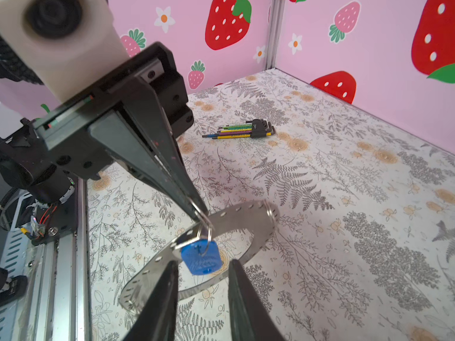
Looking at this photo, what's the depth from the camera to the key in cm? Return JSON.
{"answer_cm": 11.1}
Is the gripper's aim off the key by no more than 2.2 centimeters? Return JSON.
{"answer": true}
